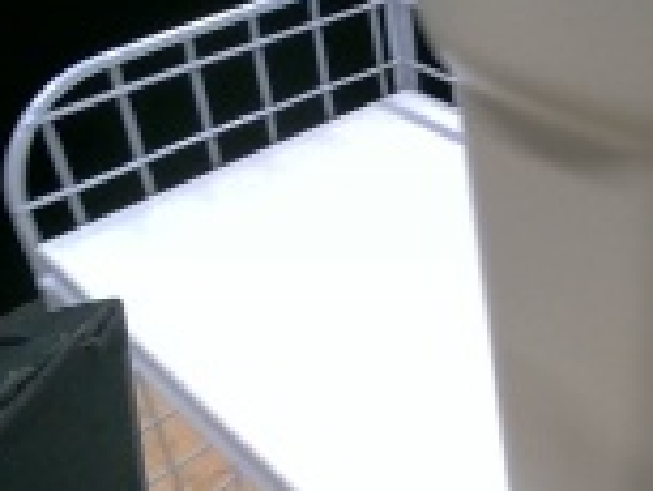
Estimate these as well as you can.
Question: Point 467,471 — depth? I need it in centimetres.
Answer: 20.5 centimetres

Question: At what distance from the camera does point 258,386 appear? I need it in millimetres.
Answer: 242 millimetres

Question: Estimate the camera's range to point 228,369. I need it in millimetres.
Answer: 249 millimetres

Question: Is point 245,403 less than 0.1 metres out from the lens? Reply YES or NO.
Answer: NO

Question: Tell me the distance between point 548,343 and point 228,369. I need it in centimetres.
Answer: 13.0 centimetres

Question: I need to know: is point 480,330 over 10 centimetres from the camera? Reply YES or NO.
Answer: YES

